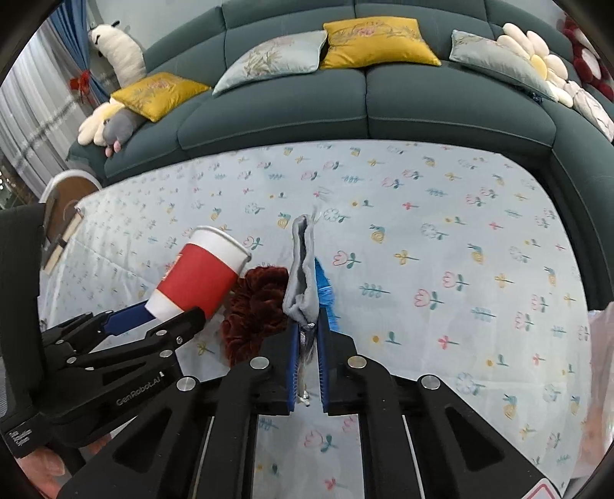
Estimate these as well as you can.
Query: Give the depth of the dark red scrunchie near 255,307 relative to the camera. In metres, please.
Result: 0.161 metres
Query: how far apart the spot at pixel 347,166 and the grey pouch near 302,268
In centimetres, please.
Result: 19.9 centimetres
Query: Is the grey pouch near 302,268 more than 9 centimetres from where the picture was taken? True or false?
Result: true
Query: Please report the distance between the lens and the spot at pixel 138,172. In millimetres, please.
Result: 858 millimetres
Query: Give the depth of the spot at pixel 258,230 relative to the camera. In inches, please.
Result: 9.7 inches
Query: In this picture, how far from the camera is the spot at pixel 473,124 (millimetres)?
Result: 485 millimetres
